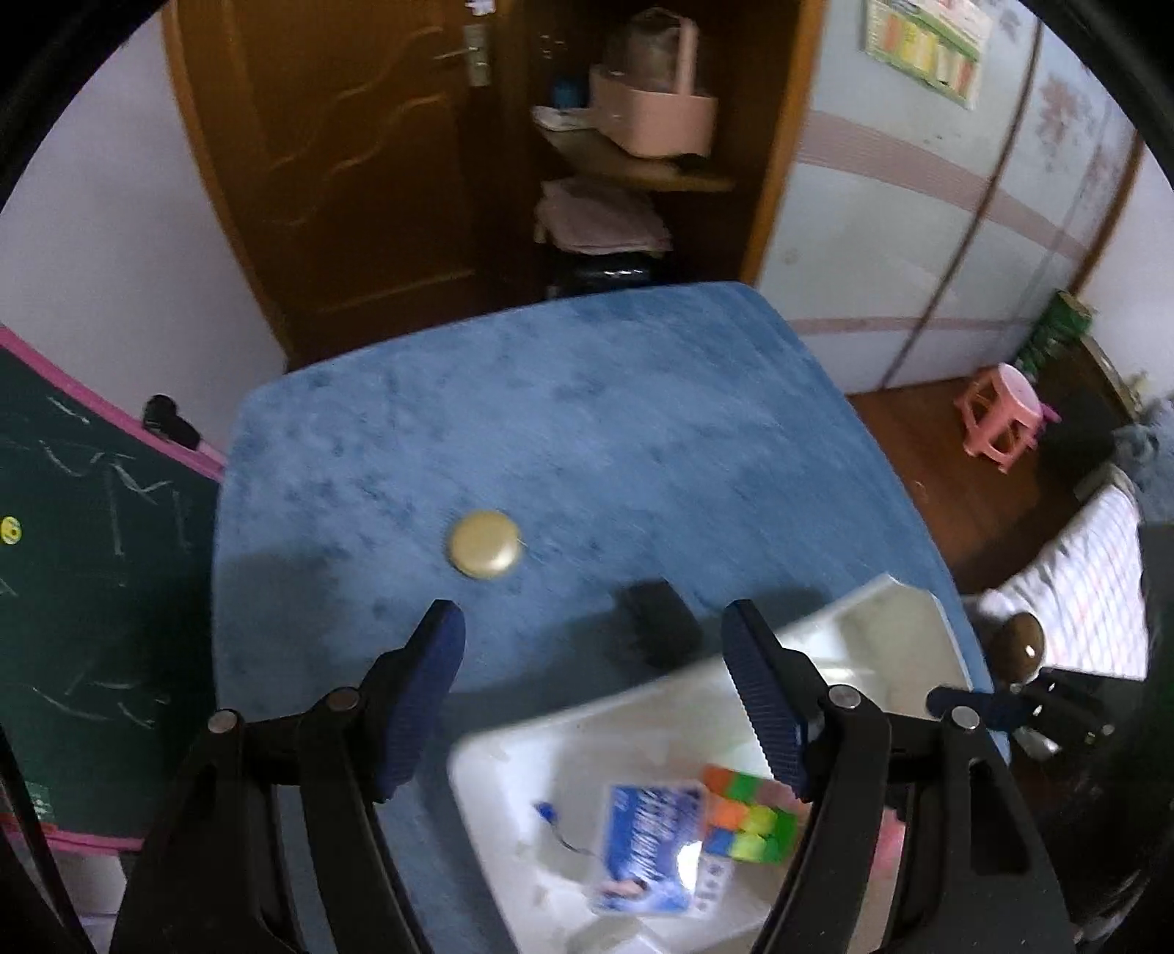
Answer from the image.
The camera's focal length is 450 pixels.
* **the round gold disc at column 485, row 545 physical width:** 5cm
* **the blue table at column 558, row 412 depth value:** 39cm
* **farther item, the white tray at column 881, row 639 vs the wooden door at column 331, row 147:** The wooden door
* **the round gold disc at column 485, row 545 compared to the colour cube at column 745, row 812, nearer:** The colour cube
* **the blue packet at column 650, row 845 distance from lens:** 18cm
